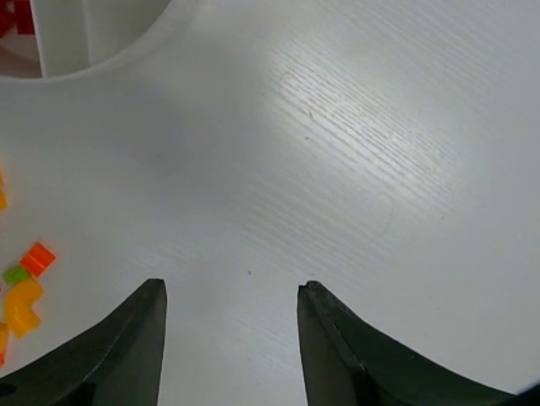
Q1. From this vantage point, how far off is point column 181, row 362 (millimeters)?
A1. Approximately 357 millimeters

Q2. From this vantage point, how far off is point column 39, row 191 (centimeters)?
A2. Approximately 31.9 centimeters

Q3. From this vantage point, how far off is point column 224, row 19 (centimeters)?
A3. Approximately 29.7 centimeters

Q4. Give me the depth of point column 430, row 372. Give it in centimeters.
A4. Approximately 8.3 centimeters

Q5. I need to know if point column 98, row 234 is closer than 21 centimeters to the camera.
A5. Nope

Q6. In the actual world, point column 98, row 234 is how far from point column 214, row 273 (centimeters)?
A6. Approximately 7.8 centimeters

